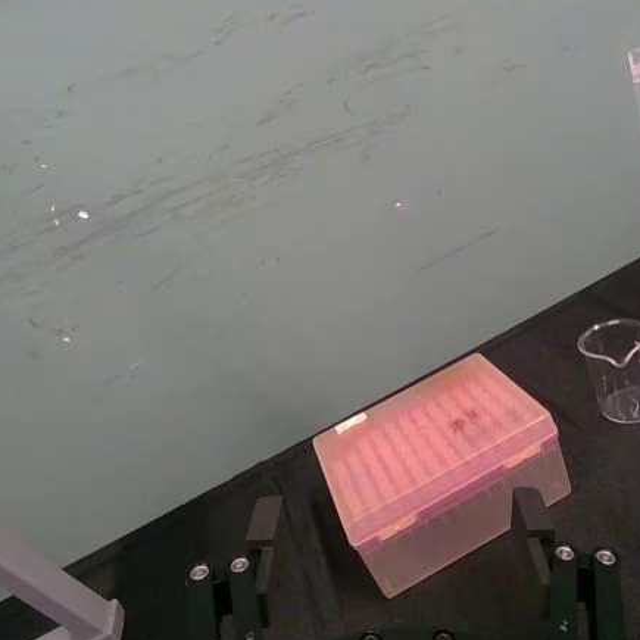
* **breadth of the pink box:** 0.12 m
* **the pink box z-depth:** 0.30 m
